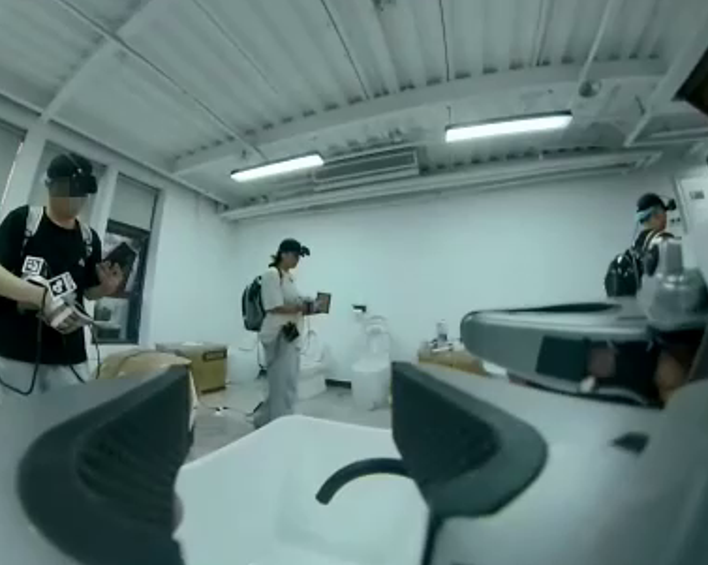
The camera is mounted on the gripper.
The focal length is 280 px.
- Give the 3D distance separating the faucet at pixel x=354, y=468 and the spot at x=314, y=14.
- I'd say 2.20 m.
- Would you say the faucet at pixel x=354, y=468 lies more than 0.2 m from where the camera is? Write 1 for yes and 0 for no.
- 1
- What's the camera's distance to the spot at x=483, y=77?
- Roughly 1.95 m from the viewpoint.
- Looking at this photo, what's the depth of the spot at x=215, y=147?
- Approximately 2.76 m.
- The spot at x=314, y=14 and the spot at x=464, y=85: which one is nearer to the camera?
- The spot at x=314, y=14 is the nearer one.
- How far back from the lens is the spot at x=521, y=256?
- Close to 3.27 m.
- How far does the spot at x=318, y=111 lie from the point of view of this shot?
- The camera is 2.38 m from the spot at x=318, y=111.
